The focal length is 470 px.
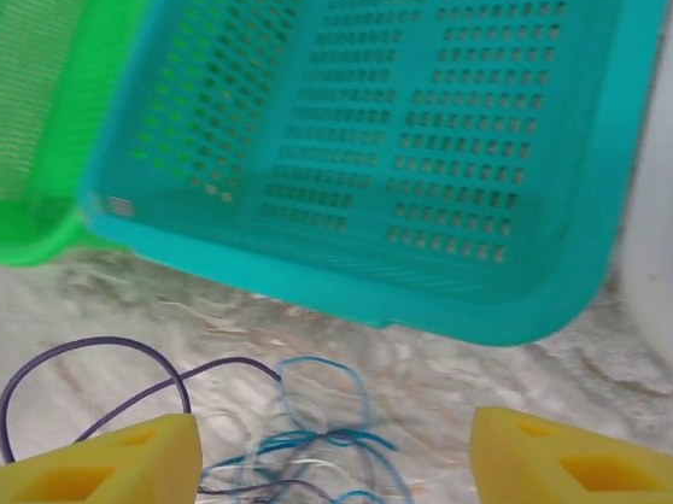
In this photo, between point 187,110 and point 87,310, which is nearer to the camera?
point 187,110

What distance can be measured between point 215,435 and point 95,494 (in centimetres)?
26.1

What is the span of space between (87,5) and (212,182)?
0.335 m

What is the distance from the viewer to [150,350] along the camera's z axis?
0.346 meters

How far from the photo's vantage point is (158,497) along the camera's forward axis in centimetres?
7.4

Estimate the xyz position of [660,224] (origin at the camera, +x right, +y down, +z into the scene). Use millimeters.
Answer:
(93, -8, 136)

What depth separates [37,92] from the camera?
18.14 inches

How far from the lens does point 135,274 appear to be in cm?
37.6

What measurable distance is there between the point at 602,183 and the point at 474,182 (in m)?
0.126

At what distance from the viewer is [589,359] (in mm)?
225

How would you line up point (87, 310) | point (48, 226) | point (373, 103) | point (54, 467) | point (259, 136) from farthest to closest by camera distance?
point (48, 226)
point (87, 310)
point (259, 136)
point (373, 103)
point (54, 467)

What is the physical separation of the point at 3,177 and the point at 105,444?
466mm

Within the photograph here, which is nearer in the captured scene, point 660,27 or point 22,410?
point 660,27

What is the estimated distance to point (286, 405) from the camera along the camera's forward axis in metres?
0.287

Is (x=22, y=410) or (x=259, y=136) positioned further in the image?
(x=22, y=410)

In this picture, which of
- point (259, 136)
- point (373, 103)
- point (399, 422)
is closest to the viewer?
point (399, 422)

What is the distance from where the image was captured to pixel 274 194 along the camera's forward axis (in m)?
0.331

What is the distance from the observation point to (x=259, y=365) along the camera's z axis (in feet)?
0.994

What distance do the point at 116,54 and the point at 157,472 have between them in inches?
19.28

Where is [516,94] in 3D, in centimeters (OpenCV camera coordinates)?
(10.4, -9.1, 27.2)

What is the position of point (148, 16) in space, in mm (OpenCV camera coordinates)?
(-111, -140, 276)

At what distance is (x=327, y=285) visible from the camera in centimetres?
17.8

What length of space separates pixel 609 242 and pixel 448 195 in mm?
141
